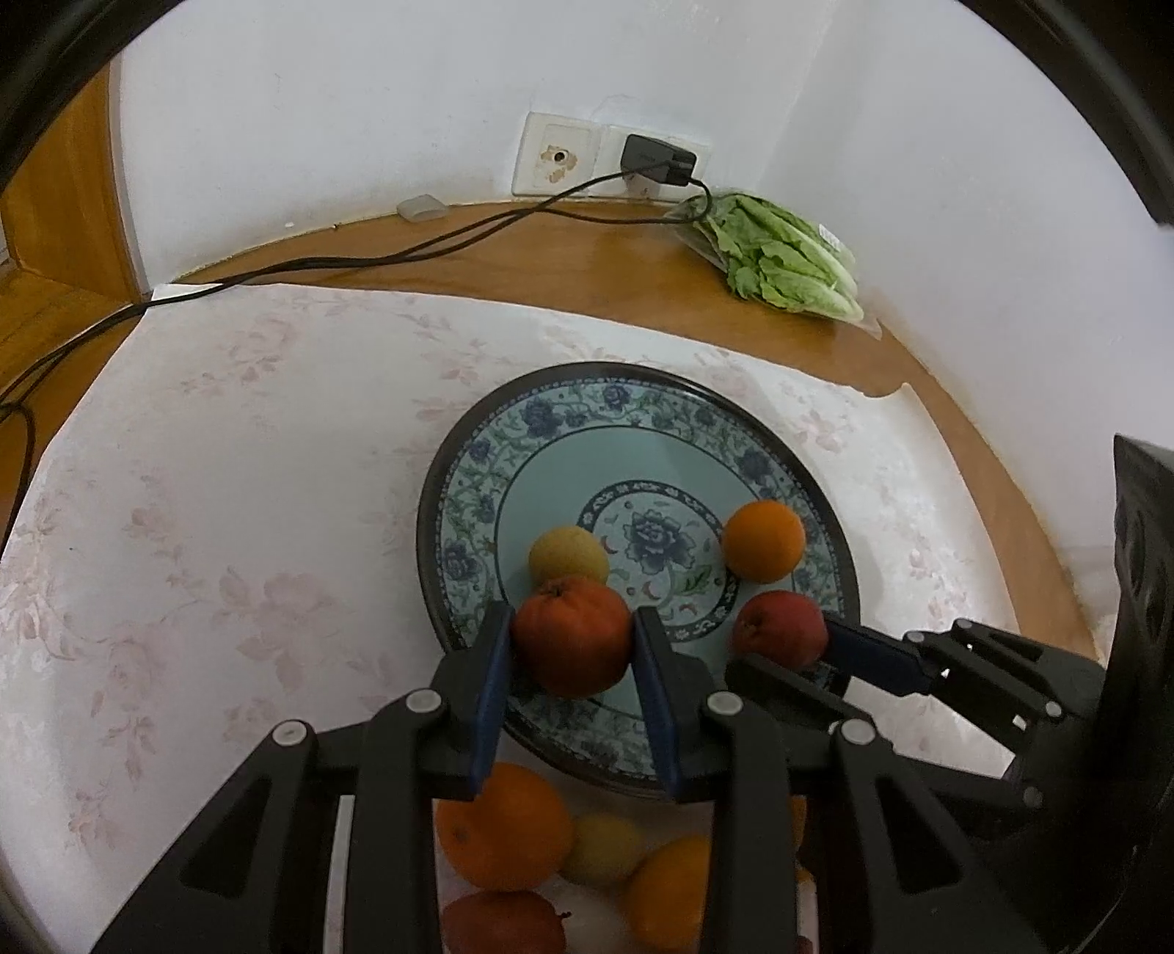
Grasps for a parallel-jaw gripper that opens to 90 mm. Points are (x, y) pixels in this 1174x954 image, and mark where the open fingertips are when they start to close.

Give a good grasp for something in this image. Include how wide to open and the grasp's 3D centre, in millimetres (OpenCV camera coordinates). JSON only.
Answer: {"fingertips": [[666, 542], [815, 563]], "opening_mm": 74, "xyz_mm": [71, 21, 166]}

